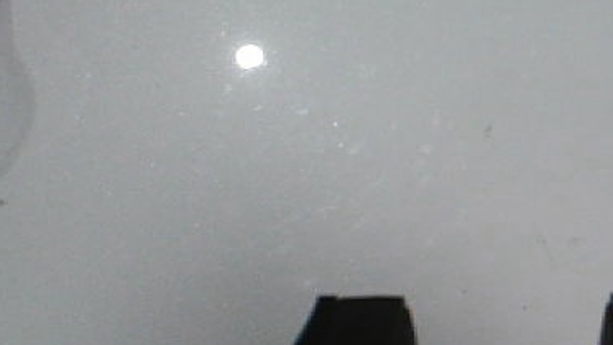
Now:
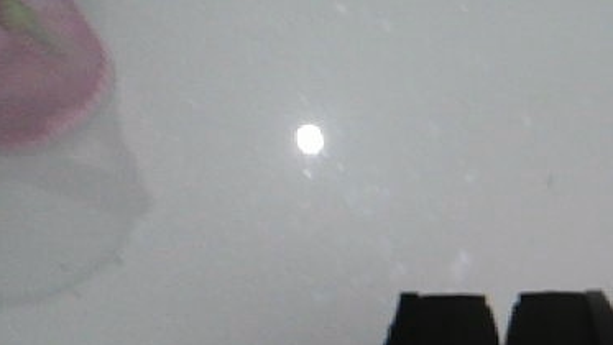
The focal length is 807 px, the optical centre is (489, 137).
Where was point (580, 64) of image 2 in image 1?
[525, 4]
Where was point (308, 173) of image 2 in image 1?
[226, 112]
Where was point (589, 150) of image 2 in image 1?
[530, 96]
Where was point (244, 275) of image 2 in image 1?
[153, 222]
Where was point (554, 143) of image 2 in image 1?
[494, 88]
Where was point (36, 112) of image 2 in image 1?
out of view
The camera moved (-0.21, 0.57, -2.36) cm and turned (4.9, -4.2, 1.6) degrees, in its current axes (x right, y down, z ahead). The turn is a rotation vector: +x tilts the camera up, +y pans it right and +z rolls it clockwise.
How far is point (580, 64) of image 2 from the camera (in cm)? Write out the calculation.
In image 1: (525, 4)
Lens distortion: small
Corrected for the turn = (525, 4) rotated by (-4.9, 4.2, -1.6) degrees = (581, 72)
Parallax in y = 72 − 64 = 8 px, too small to triangulate
Depth ≈ 42.8 cm
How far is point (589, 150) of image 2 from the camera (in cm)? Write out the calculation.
In image 1: (530, 96)
Lens distortion: small
Corrected for the turn = (530, 96) rotated by (-4.9, 4.2, -1.6) degrees = (589, 163)
Parallax in y = 163 − 150 = 13 px
Pixels from centre = 163 − 137 = 26 px
Depth = (focal length × move down − pixels from centre × move ahead) ÷ parallax = (807 × 0.57 − 26 × (-2.36)) ÷ 13 = (459.99 − (-61.36)) ÷ 13 = 521.35 ÷ 13 = 40.1 cm
